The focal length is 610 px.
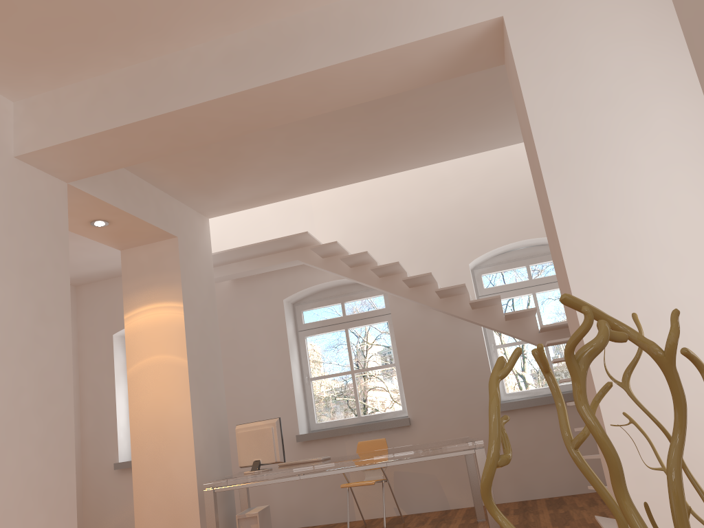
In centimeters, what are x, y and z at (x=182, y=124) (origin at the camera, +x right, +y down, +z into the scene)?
(-108, -89, 388)

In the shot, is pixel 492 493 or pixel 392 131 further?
pixel 392 131

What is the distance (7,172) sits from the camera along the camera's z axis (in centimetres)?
387

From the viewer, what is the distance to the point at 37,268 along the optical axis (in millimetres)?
3957

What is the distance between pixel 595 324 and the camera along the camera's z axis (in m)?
2.83

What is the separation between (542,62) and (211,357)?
4.21 metres

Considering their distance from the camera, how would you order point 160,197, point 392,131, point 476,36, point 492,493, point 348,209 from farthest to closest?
1. point 348,209
2. point 160,197
3. point 392,131
4. point 492,493
5. point 476,36

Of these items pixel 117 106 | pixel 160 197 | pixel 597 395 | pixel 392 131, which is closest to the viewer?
pixel 597 395

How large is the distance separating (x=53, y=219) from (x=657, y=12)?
12.8 feet

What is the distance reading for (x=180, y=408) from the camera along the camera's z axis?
548 cm

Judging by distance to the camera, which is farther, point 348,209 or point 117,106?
point 348,209

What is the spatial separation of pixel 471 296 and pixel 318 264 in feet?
5.82

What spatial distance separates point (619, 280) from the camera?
285cm

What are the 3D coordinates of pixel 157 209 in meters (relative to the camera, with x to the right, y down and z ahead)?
(-1.79, -0.50, 5.60)

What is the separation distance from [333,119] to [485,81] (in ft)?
4.01

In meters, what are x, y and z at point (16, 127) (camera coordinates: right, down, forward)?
(-2.20, -0.90, 4.00)

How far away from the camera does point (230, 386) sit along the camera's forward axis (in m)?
7.45

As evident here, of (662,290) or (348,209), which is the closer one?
(662,290)

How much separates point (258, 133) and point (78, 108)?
4.79 ft

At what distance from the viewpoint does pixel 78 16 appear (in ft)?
11.1

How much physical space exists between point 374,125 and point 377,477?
3543 mm

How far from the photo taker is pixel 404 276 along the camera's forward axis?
21.3 ft

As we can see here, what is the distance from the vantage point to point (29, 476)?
354 cm
